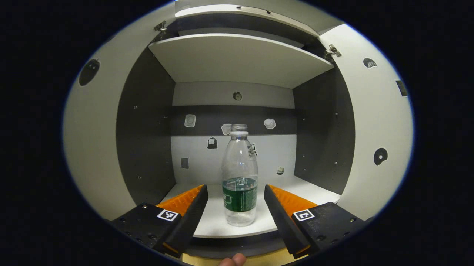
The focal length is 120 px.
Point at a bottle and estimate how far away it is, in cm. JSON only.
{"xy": [240, 177], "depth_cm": 16.8}
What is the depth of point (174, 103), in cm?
37.7
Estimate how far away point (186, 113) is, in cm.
38.3
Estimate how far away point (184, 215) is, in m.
0.07
